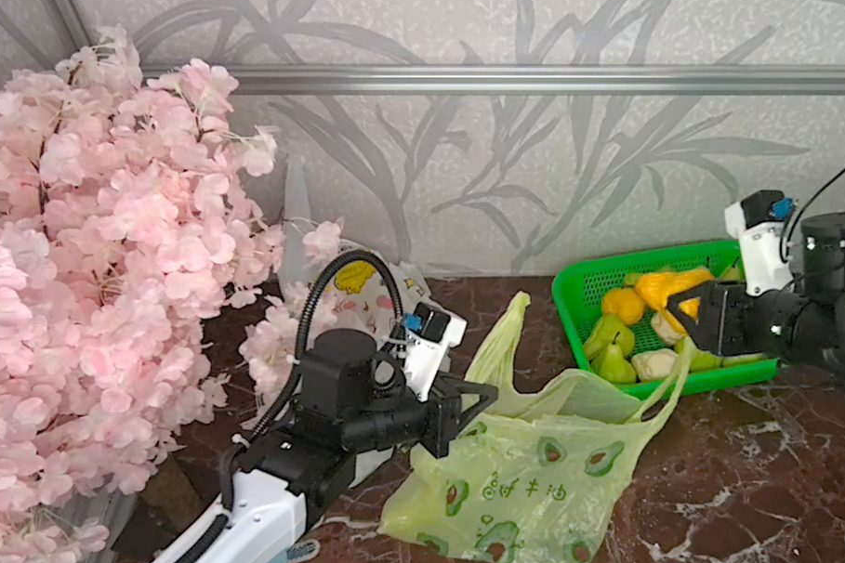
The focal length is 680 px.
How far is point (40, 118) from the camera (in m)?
0.592
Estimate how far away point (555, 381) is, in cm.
87.1
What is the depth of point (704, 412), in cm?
105.7
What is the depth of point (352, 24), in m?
0.924
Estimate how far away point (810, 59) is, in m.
0.971
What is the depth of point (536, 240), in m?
1.218
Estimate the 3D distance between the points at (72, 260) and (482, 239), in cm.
72.9
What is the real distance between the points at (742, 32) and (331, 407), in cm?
76.2
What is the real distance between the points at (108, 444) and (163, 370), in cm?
8.8
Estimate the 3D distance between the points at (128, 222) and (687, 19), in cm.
75.2
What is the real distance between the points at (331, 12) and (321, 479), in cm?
64.9
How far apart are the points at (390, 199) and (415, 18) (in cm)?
30.6
